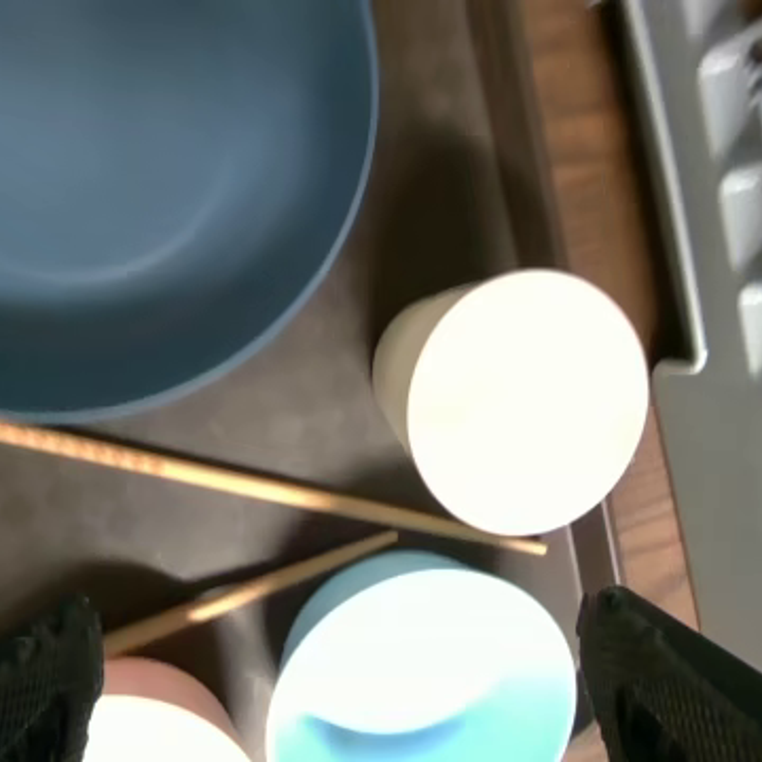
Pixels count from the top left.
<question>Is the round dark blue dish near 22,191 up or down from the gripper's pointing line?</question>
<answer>Shift up.</answer>
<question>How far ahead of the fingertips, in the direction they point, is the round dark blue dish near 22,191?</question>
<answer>About 0.175 m, forward only.</answer>
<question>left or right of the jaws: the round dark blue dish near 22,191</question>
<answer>Pretty sure it's left.</answer>
